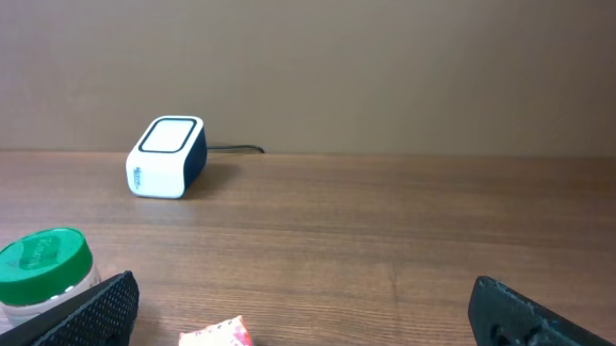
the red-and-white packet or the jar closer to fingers the red-and-white packet
